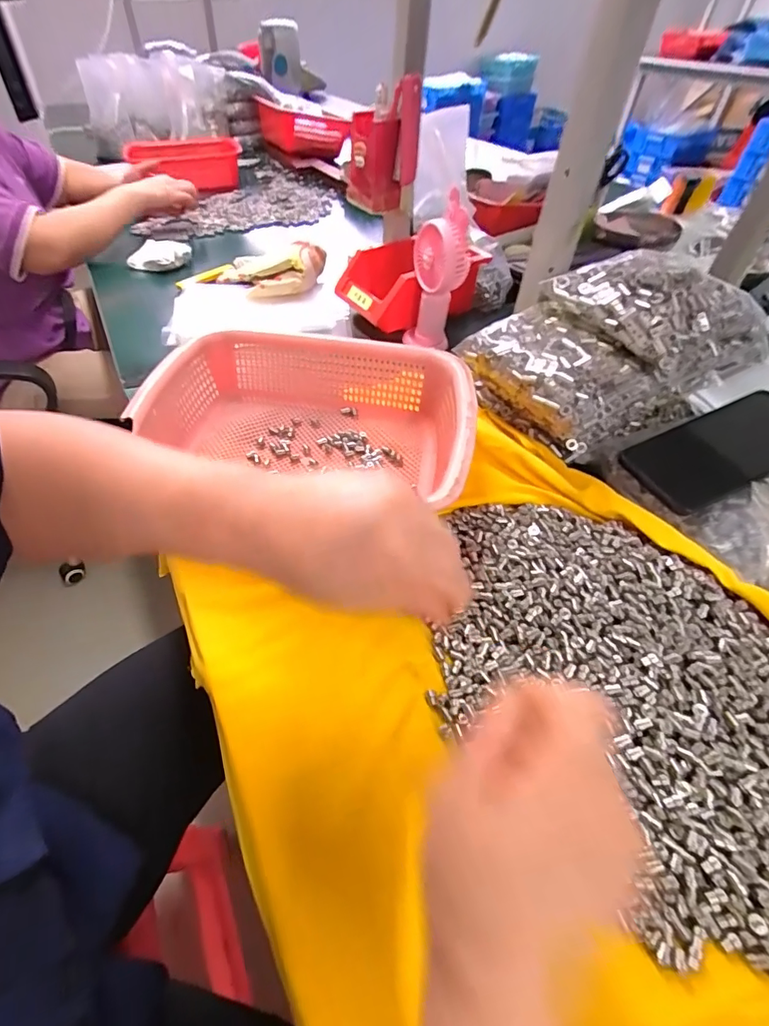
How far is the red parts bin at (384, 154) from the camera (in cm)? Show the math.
Opposite edges: (398, 82), (388, 213)
Physical span ≈ 17.1 cm
Span in the image = √((398 − 388)² + (213 − 82)²) = 131 px
Focal length ≈ 460 px
Distance from the camera = focal length × physical span / span in the image = 460 × 17.1 / 131 = 60.0 cm
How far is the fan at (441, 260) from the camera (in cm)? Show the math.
Opposite edges: (452, 189), (433, 348)
Physical span ≈ 20.0 cm
Span in the image = √((452 − 433)² + (348 − 189)²) = 160 px
Distance from the camera = focal length × physical span / span in the image = 460 × 20.0 / 160 = 57.5 cm
